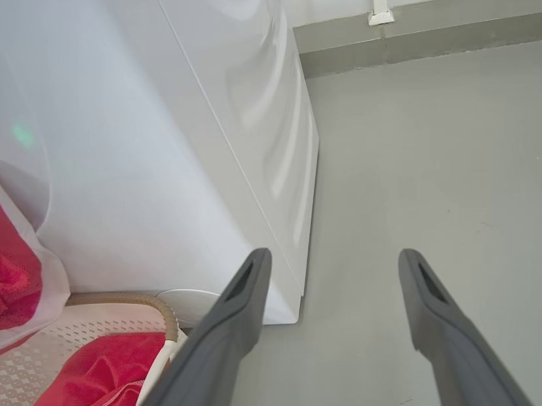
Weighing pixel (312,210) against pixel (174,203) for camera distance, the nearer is pixel (174,203).
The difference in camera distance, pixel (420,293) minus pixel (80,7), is -4.1 inches.
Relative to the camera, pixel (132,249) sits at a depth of 13.3 inches.
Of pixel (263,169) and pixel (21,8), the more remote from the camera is pixel (263,169).
